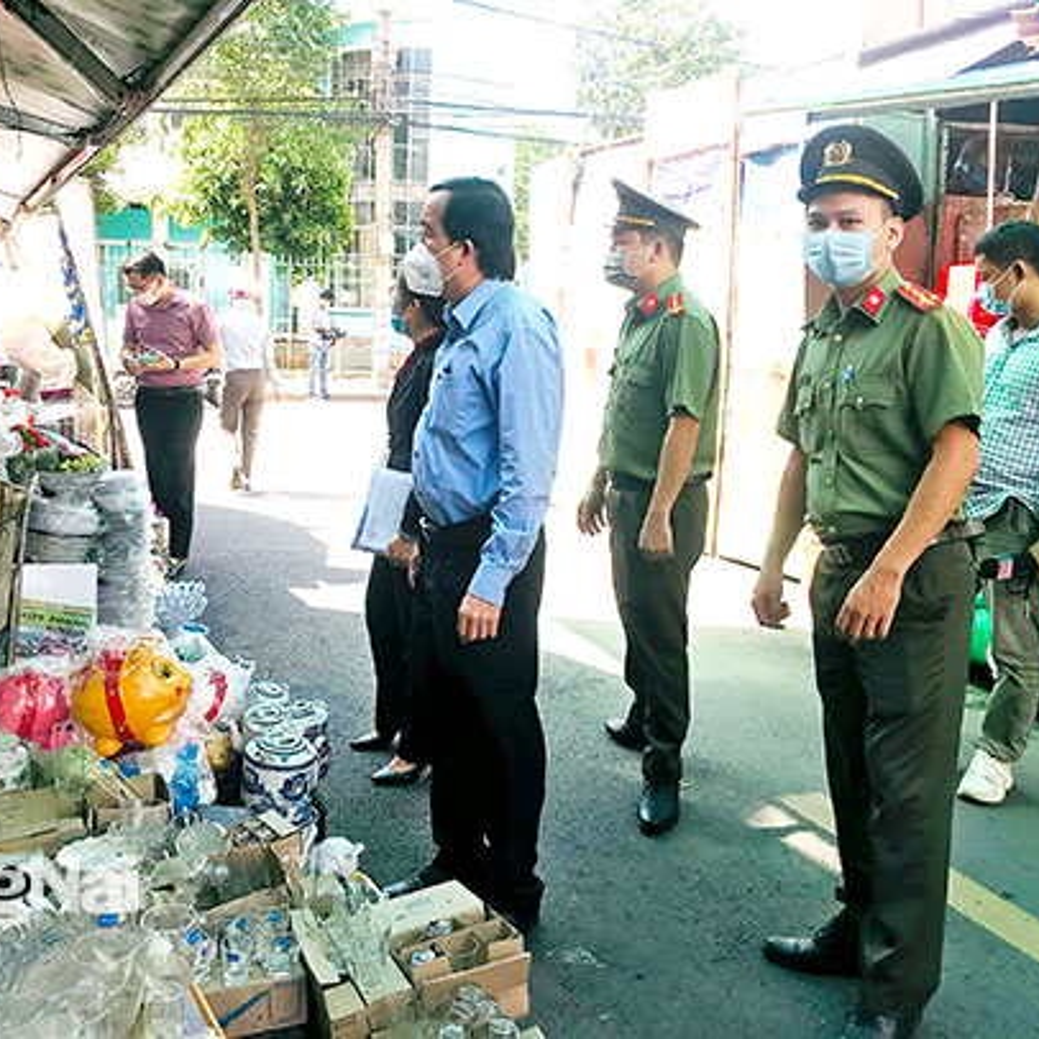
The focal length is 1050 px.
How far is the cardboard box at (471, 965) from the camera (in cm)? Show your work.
Edges: (397, 964), (531, 964)
True size ≈ 29.0 cm
Size in the image = 531 − 397 = 134 px
Depth = focal length × true size / size in the image = 1050 × 29.0 / 134 = 227.2 cm
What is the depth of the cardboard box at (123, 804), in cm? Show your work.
Edges: (88, 819), (166, 804)
True size ≈ 18.8 cm
Size in the image = √((166 − 88)² + (819 − 804)²) = 79 px
Depth = focal length × true size / size in the image = 1050 × 18.8 / 79 = 249.9 cm
